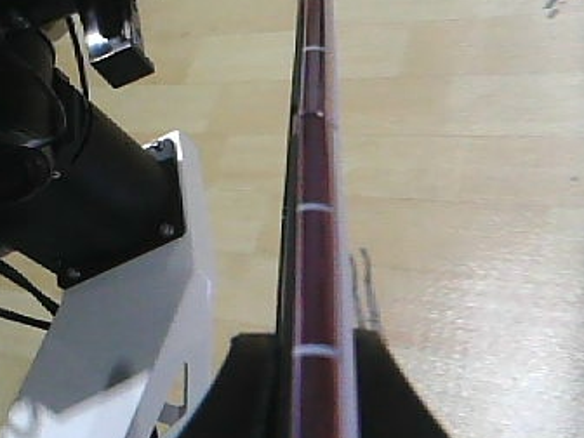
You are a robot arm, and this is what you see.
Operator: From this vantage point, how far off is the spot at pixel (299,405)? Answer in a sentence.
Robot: Looking through the camera, the spot at pixel (299,405) is about 8.8 centimeters away.
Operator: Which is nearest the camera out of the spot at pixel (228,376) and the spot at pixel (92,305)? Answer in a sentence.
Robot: Out of the spot at pixel (228,376) and the spot at pixel (92,305), closest to the camera is the spot at pixel (228,376).
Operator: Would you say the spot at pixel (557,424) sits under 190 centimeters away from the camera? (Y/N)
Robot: Y.
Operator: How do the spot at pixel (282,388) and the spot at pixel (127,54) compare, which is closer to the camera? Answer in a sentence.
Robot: Between the spot at pixel (282,388) and the spot at pixel (127,54), the one closer to the camera is the spot at pixel (282,388).
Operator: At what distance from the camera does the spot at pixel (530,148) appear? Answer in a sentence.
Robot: The distance between the camera and the spot at pixel (530,148) comes out to 110.0 centimeters.
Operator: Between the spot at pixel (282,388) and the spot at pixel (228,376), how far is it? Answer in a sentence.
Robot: The estimated distance from the spot at pixel (282,388) to the spot at pixel (228,376) is 1.1 centimeters.
